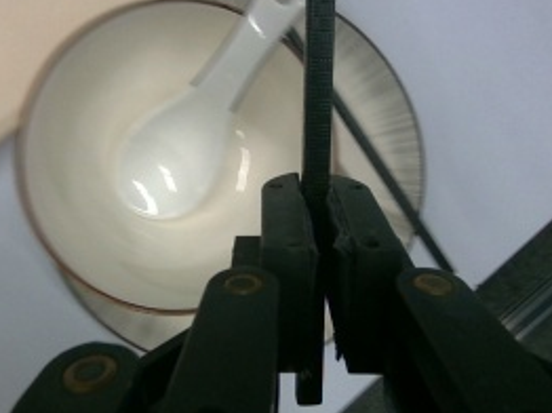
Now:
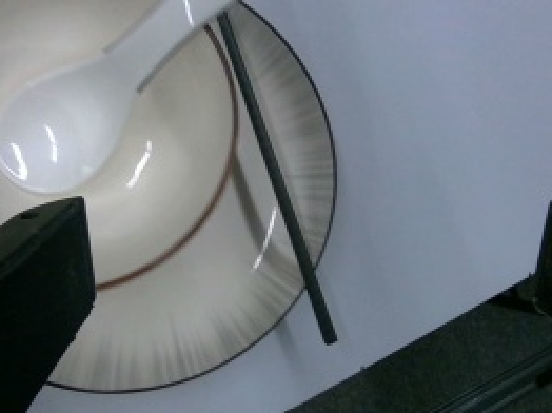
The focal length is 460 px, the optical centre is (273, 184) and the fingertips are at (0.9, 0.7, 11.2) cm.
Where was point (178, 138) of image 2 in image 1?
[269, 136]
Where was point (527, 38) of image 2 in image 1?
out of view
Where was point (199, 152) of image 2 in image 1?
[292, 141]
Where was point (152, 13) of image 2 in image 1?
[231, 41]
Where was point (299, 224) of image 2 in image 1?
[392, 177]
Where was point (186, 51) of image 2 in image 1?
[268, 66]
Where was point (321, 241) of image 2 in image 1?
[417, 188]
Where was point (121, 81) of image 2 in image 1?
[213, 106]
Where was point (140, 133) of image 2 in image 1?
[234, 144]
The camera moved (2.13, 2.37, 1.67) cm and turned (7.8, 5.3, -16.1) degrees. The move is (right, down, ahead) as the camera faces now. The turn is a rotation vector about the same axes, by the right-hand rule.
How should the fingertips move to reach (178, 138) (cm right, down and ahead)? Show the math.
Same point in image 1: (269, 136)
Lens distortion: small
With the camera's turn undone = (269, 136) rotated by (-7.8, -5.3, 16.1) degrees = (232, 193)
Parallax in y = 193 - 138 = 55 px
Pixels from centre = 193 - 184 = 9 px
Depth = (focal length · move down - pixels from centre · move ahead) / parallax = (460 · 2.37 - 9 · 1.67) / 55 = (1090.2 - 15.03) / 55 = 1075.17 / 55 = 19.5 cm
Right of the camera = (x - centre x) · depth / focal length = (178 - 273) · 19.5 / 460 = -4.0 cm
Down from the camera = (y - centre y) · depth / focal length = (138 - 184) · 19.5 / 460 = -1.9 cm
From the fingertips = (right, down, depth) - fingertips = (-4.0, -1.9, 19.5) - (0.9, 0.7, 11.2) = (-4.9, -2.6, 8.3) cm
Is that point where the fingertips would close? no
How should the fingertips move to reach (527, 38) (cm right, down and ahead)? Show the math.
Same point in image 1: out of view, so can't triangulate
Depth by eye ≈ 27.4 cm
Right of the camera ≈ 15.3 cm
Down from the camera ≈ -8.8 cm
From the fingertips = (right, down, depth) - fingertips = (15.3, -8.8, 27.4) - (0.9, 0.7, 11.2) = (14.4, -9.5, 16.2) cm
Is that point where the fingertips would close? no
